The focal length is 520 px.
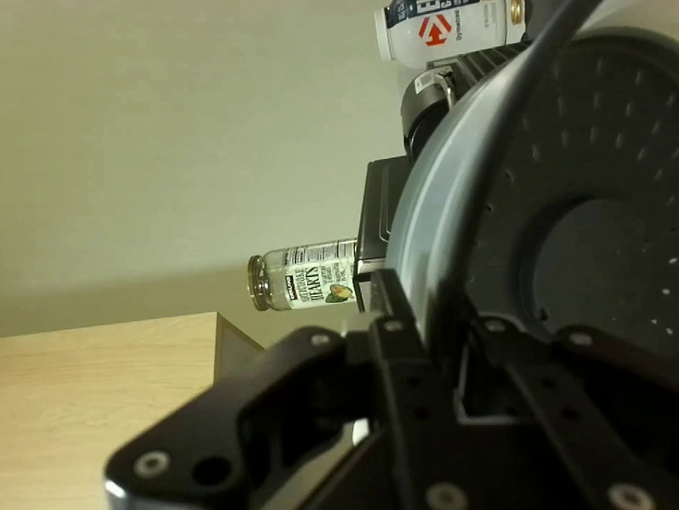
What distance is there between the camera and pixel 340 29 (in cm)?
135.4

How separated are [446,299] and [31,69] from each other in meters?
1.737

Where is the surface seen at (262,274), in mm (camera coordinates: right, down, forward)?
(-108, 27, 721)

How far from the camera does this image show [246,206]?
123.0 cm

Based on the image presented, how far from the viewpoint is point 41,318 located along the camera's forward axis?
1242 millimetres

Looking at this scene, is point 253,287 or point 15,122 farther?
point 15,122

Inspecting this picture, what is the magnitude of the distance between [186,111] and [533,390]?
4.520 feet

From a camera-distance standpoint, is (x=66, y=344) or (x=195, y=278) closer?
(x=66, y=344)

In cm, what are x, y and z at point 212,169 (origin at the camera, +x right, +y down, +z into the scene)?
(-31.5, -21.1, 127.6)

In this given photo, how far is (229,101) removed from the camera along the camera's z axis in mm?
1331

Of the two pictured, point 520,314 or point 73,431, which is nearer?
point 520,314

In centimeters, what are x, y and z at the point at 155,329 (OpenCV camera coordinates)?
(-31.7, 12.7, 88.0)

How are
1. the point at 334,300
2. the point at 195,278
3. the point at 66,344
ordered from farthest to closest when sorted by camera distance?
1. the point at 195,278
2. the point at 66,344
3. the point at 334,300

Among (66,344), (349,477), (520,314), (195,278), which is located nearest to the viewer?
(349,477)

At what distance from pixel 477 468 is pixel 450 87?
0.432 meters

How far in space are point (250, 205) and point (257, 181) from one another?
0.063 metres

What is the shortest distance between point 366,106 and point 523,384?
1.230 metres

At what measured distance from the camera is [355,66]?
4.292 ft

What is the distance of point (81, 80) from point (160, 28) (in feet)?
0.876

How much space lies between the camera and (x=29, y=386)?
0.909m

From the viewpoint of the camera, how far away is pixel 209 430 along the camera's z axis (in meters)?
0.091

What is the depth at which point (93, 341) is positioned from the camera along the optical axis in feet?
2.996

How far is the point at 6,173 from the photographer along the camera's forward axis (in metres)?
1.385
